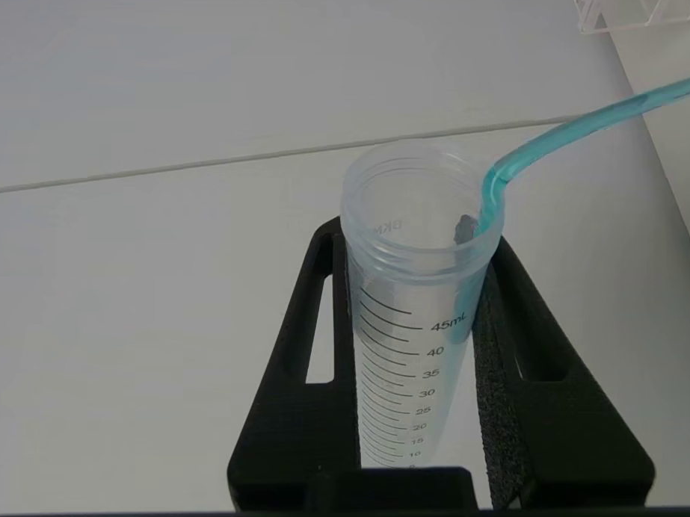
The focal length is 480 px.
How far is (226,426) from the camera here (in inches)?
13.08

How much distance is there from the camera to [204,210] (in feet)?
1.325

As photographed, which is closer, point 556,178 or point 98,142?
point 556,178

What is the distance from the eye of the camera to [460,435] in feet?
1.005

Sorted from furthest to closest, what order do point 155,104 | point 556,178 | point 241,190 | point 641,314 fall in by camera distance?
point 155,104
point 241,190
point 556,178
point 641,314

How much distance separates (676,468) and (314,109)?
14.73 inches

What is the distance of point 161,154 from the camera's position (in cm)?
43.0

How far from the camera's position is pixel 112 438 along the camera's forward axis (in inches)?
13.46

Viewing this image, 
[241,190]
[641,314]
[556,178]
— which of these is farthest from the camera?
[241,190]

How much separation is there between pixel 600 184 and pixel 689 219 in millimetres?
65

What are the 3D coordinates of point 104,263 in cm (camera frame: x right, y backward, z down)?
(-19.4, -39.8, 0.4)

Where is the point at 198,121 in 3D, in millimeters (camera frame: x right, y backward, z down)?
(-131, -438, -123)

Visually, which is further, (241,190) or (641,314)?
(241,190)

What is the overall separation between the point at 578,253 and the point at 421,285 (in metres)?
0.285

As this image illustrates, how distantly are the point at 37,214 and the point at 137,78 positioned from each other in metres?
0.154

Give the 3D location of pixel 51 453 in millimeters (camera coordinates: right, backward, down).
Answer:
(-203, -344, 135)

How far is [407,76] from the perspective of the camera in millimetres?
429

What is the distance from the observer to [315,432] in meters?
0.072

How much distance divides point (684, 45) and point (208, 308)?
377 millimetres

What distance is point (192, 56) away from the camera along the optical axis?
18.40 inches

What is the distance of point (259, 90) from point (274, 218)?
0.441 feet

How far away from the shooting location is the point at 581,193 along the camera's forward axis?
35.9 cm
